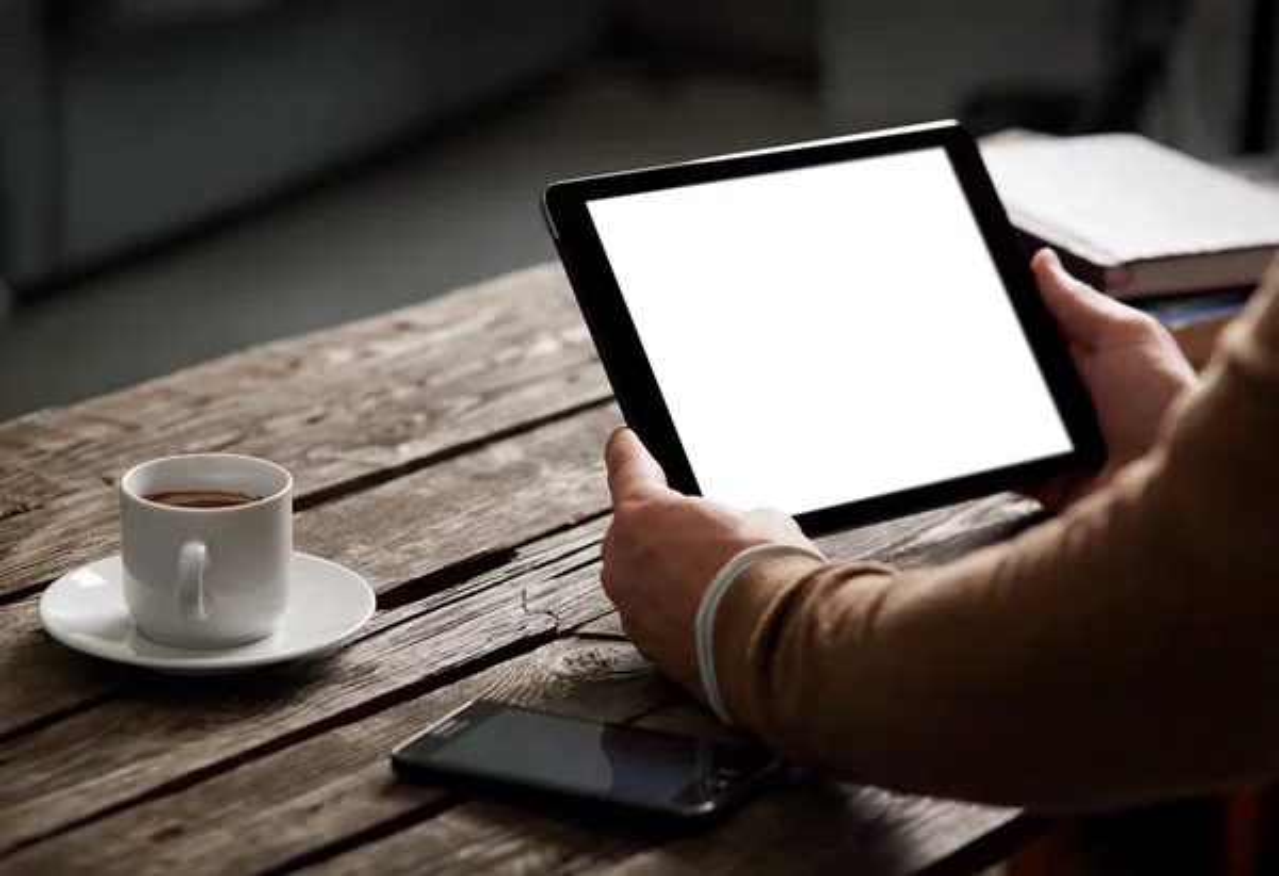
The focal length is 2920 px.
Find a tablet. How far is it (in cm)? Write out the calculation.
Location: (823, 327)
Opposite edges: (555, 241), (1092, 412)
Size in pixels = sqrt((1092 - 555)^2 + (412 - 241)^2) = 564 px
Actual size ≈ 23.4 cm
Depth = focal length * actual size / size in pixels = 2920 * 23.4 / 564 = 121.1 cm
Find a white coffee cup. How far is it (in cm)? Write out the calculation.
Location: (205, 550)
Opposite edges: (201, 646), (209, 455)
Size in pixels = sqrt((209 - 201)^2 + (646 - 455)^2) = 191 px
Actual size ≈ 7.1 cm
Depth = focal length * actual size / size in pixels = 2920 * 7.1 / 191 = 108.5 cm
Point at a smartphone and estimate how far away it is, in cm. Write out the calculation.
Location: (583, 759)
Opposite edges: (403, 742), (770, 772)
Size in pixels = sqrt((770 - 403)^2 + (772 - 742)^2) = 368 px
Actual size ≈ 12.8 cm
Depth = focal length * actual size / size in pixels = 2920 * 12.8 / 368 = 101.6 cm
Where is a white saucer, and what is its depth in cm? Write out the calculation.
Location: (118, 638)
Opposite edges: (41, 621), (369, 617)
Size in pixels = sqrt((369 - 41)^2 + (621 - 617)^2) = 328 px
Actual size ≈ 12.6 cm
Depth = focal length * actual size / size in pixels = 2920 * 12.6 / 328 = 112.2 cm
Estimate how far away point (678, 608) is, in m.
1.056
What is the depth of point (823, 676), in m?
0.973
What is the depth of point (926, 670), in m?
0.944
